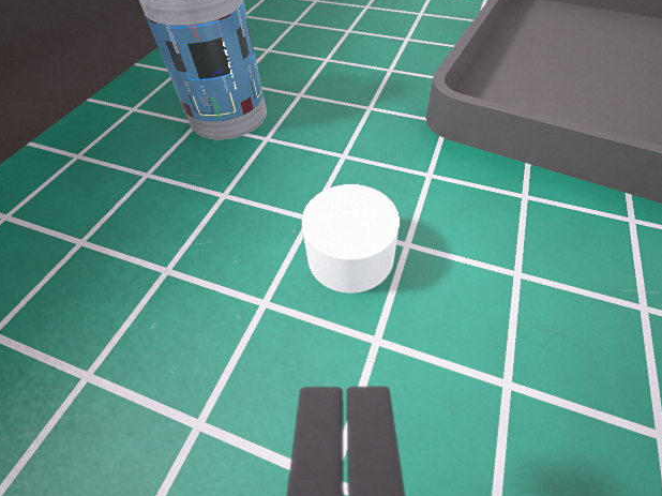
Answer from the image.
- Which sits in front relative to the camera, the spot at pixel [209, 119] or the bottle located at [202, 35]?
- The bottle located at [202, 35].
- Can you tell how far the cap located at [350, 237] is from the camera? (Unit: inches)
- 6.7 in.
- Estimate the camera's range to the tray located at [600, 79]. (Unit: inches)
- 11.1 in.
